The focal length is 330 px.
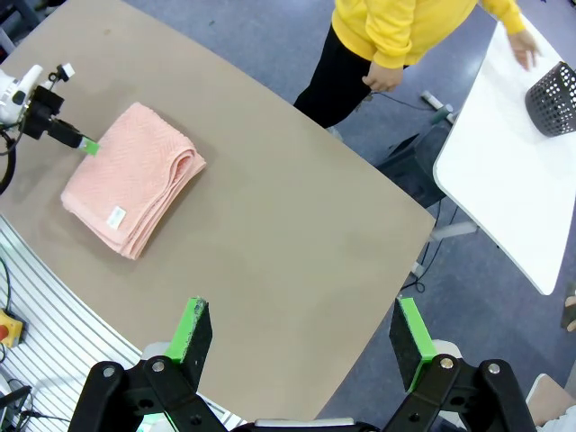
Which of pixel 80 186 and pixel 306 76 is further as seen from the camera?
pixel 306 76

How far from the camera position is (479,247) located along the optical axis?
68.21 inches

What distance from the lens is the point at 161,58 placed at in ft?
2.159

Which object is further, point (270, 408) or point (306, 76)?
point (306, 76)

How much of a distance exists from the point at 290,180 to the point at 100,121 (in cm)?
44.1

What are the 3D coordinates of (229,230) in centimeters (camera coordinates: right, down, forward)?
(-11.6, 1.7, 62.5)

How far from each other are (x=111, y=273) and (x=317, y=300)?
0.413 metres

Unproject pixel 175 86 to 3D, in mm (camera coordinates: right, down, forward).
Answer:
(-251, -301, 653)

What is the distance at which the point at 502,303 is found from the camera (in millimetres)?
1708

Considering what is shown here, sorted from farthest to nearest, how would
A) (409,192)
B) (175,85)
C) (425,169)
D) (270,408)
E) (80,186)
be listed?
(409,192) → (425,169) → (175,85) → (270,408) → (80,186)

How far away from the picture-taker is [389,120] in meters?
1.769

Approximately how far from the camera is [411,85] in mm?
1848

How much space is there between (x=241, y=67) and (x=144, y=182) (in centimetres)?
132.7

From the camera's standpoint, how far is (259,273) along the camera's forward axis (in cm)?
62.2

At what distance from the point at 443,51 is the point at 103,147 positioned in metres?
2.325

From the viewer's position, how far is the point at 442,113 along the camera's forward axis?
1.749 metres

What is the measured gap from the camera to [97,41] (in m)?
0.635

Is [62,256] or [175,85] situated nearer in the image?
[62,256]

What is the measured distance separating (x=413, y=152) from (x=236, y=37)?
1200 mm

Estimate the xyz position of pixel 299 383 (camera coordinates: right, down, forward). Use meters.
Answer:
(0.021, 0.324, 0.600)

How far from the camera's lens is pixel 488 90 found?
0.842 metres

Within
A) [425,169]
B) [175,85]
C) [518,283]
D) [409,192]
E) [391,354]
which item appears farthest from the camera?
[518,283]

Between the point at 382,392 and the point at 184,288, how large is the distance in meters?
1.402
